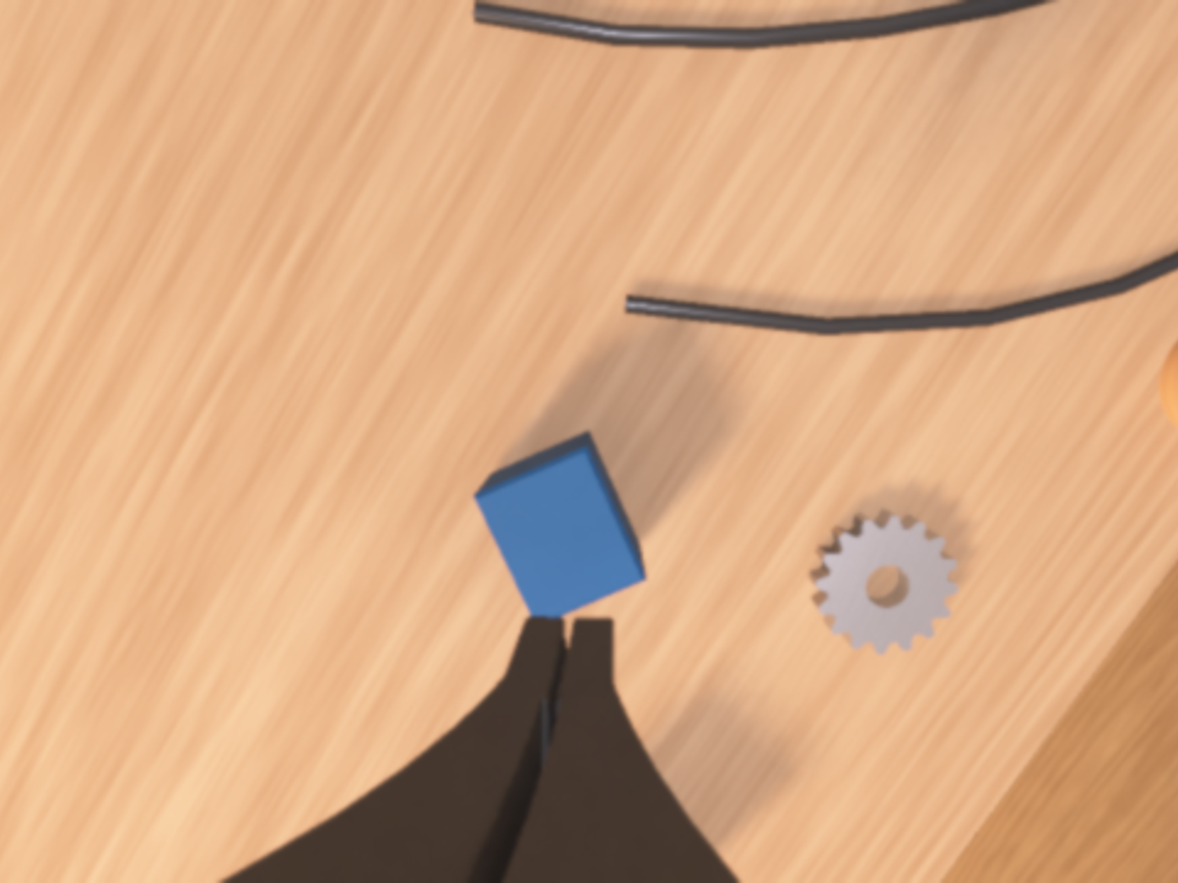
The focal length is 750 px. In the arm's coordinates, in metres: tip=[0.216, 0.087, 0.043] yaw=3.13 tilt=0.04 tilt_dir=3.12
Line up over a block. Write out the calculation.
Block: pixel (560, 528)
Spot straight below the gripper: (580, 556)
Error right in the picture ≈ -0.005 m
Error up in the picture ≈ 0.008 m
Picture right, in the arm's axes = (cos(yaw), sin(yaw)) = (cos(3.13), sin(3.13)) = (-1.000, 0.012)
Picture up, in the arm's axes = (-sin(yaw), cos(yaw)) = (-0.012, -1.000)
Move = error right × picture right + error up × picture up = -0.005 × (-1.000, 0.012) + 0.008 × (-0.012, -1.000) = (0.005, -0.008) m
New position = tip + move = (0.216, 0.087) + (0.005, -0.008) = (0.221, 0.079) m
Distance to move = √(0.005² + (-0.008)²) = 0.009 m
Lined up to begin with (within 0.02 m)? 0.009 < 0.02, so yes
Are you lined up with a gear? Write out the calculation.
Gear: pixel (911, 587)
Spot straight below the gripper: (580, 556)
Error right in the picture ≈ 0.094 m
Error up in the picture ≈ -0.017 m
Picture right, in the arm's axes = (cos(yaw), sin(yaw)) = (cos(3.13), sin(3.13)) = (-1.000, 0.012)
Picture up, in the arm's axes = (-sin(yaw), cos(yaw)) = (-0.012, -1.000)
Move = error right × picture right + error up × picture up = 0.094 × (-1.000, 0.012) + (-0.017) × (-0.012, -1.000) = (-0.094, 0.018) m
New position = tip + move = (0.216, 0.087) + (-0.094, 0.018) = (0.122, 0.105) m
Distance to move = √((-0.094)² + 0.018²) = 0.096 m
Lined up (within 0.02 m)? 0.096 ≥ 0.02, so no
